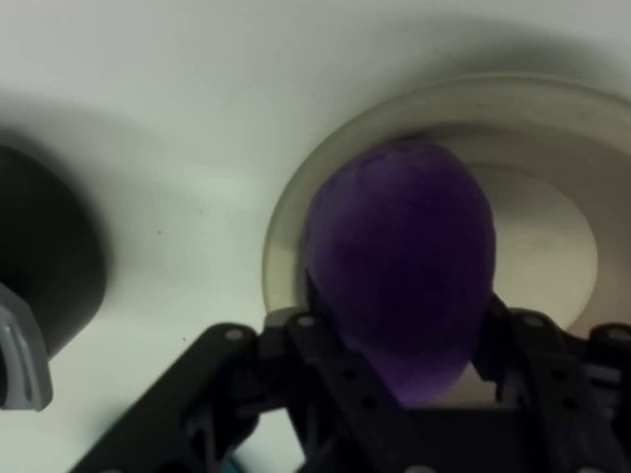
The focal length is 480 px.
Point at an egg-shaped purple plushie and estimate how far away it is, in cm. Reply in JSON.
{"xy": [401, 256], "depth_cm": 13.1}
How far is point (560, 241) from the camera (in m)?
0.19
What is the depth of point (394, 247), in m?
0.13
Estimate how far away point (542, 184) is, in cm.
17.7
